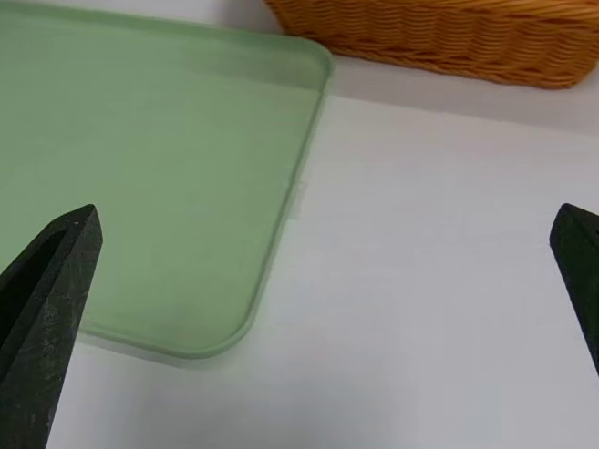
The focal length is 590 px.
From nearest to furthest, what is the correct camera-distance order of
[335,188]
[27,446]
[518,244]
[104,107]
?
[27,446] < [518,244] < [335,188] < [104,107]

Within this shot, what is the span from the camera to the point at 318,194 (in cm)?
38.4

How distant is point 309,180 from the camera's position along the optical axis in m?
0.39

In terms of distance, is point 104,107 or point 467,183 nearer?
point 467,183

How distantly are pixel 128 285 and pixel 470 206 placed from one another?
216 mm

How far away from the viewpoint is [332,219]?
1.222ft

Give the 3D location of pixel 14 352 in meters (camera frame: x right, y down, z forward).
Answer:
(-0.039, 0.017, 0.077)

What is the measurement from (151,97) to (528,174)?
0.27 meters

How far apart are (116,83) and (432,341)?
0.968 ft

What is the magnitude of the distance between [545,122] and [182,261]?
0.27m

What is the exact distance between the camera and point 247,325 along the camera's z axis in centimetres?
32.5

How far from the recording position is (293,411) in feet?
0.99

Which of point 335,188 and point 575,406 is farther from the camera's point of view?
point 335,188

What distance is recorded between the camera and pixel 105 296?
1.113ft

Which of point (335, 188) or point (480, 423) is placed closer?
point (480, 423)

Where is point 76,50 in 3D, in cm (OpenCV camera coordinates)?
(-17.7, -13.8, 46.5)

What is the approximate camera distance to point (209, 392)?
0.31 m

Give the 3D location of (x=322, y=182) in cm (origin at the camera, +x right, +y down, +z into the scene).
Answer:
(1.4, -2.7, 38.9)

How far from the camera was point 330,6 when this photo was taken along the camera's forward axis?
0.41 m

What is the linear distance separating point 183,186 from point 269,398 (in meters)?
0.15

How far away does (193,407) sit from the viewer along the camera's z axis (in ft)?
1.00

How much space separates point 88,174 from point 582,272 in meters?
0.34

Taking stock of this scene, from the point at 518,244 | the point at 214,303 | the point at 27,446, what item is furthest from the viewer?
the point at 518,244
